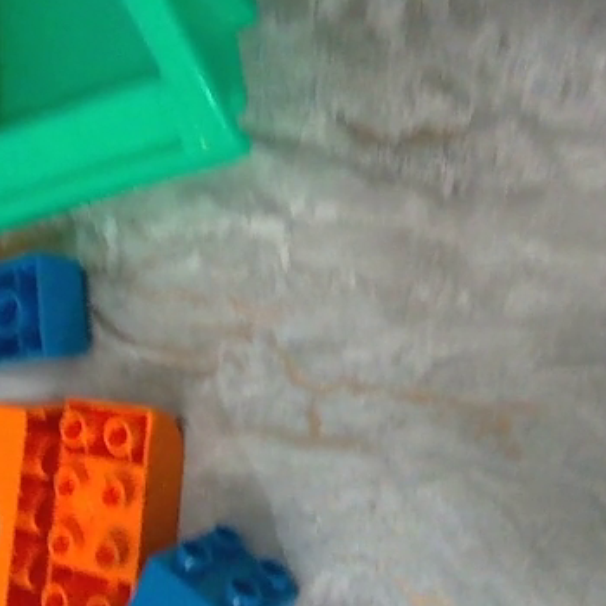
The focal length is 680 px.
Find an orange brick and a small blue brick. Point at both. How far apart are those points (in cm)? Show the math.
Orange brick: at (78, 509), depth ≈ 19.5 cm
Small blue brick: at (208, 587), depth ≈ 16.8 cm
Gap in the image plane ≈ 4.2 cm
Depth gap = 19.5 - 16.8 = 2.7 cm
Distance = √(gap in the image plane² + depth gap²) = √(4.2² + 2.7²) = 5.0 cm
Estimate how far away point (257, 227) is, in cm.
20.9
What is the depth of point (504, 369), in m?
0.175
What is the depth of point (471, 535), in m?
0.171
